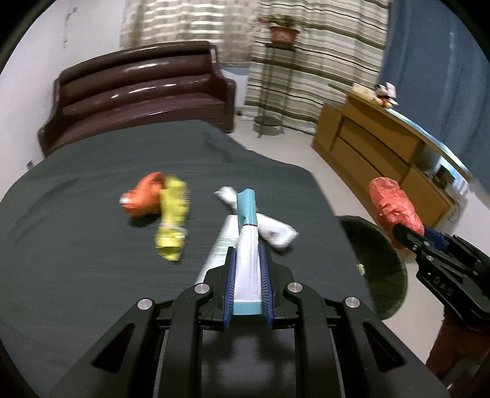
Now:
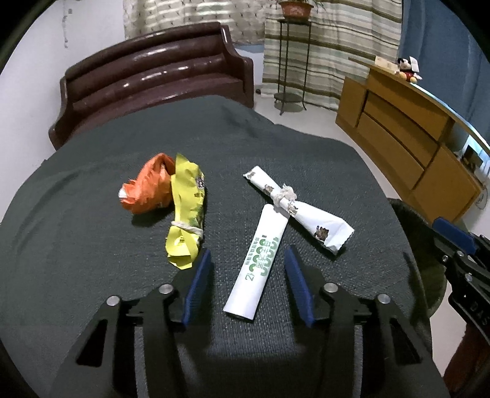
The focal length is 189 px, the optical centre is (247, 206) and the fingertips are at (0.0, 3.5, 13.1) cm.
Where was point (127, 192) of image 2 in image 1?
[128, 200]
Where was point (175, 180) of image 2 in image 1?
[167, 193]
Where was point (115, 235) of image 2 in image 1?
[114, 232]
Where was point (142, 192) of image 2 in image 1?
[141, 200]
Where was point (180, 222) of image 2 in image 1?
[168, 224]
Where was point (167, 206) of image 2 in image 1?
[158, 212]
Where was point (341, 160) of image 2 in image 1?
[298, 185]
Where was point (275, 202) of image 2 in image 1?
[238, 213]
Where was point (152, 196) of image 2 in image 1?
[147, 204]
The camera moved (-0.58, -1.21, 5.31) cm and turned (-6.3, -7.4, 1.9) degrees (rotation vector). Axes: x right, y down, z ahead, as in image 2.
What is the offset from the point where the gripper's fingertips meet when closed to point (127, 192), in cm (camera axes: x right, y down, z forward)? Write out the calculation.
Match in image 1: (128, 200)
Lens distortion: too large to triangulate
Estimated depth: about 13.6 cm
Right of the camera: about -10.2 cm
Down from the camera: about -1.1 cm
Offset = (right, down, depth) - fingertips = (-10.2, -1.1, 13.6) - (0.0, 3.5, 13.1) = (-10.2, -4.6, 0.5) cm
Between the fingers? no
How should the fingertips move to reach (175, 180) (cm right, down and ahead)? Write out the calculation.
Match in image 1: (167, 193)
Lens distortion: too large to triangulate
Estimated depth: about 14.1 cm
Right of the camera: about -5.7 cm
Down from the camera: about -2.0 cm
Offset = (right, down, depth) - fingertips = (-5.7, -2.0, 14.1) - (0.0, 3.5, 13.1) = (-5.7, -5.5, 1.0) cm
Between the fingers? no
